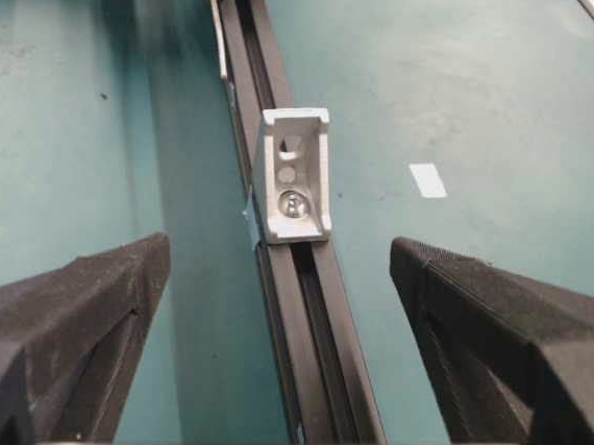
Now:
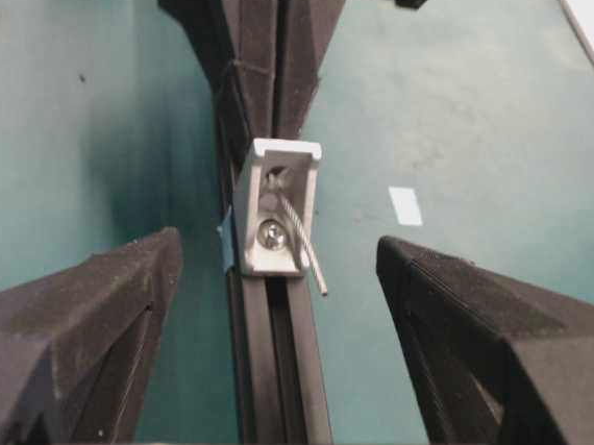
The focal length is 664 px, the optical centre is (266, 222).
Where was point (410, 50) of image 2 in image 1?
[417, 38]
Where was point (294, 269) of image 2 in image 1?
[317, 233]
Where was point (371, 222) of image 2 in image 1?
[395, 198]
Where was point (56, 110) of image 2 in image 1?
[82, 127]
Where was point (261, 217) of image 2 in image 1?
[280, 189]
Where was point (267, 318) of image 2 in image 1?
[295, 281]
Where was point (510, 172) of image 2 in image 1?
[530, 139]
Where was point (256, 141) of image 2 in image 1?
[266, 111]
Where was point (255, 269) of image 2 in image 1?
[279, 236]
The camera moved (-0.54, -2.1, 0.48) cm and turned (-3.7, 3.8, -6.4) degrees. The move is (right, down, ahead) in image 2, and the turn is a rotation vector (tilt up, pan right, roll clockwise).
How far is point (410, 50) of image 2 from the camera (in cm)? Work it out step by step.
Match in image 1: (417, 38)
Lens distortion: small
Without the rotation = (417, 38) rotated by (3.7, -3.8, 6.4) degrees = (396, 10)
Parallax in y = 10 - 50 = -40 px
Pixels from centre = 10 - 222 = -212 px
Depth = (focal length * move down - pixels from centre * move ahead) / parallax = (664 * (-2.1) - (-212) * 0.48) / (-40) = (-1394.4 - (-101.76)) / (-40) = -1292.64 / (-40) = 32.3 cm
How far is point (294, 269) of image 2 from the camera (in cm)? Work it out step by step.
Match in image 1: (317, 233)
Lens distortion: small
Without the rotation = (317, 233) rotated by (3.7, -3.8, 6.4) degrees = (274, 193)
Parallax in y = 193 - 269 = -76 px
Pixels from centre = 193 - 222 = -29 px
Depth = (focal length * move down - pixels from centre * move ahead) / parallax = (664 * (-2.1) - (-29) * 0.48) / (-76) = (-1394.4 - (-13.92)) / (-76) = -1380.48 / (-76) = 18.2 cm
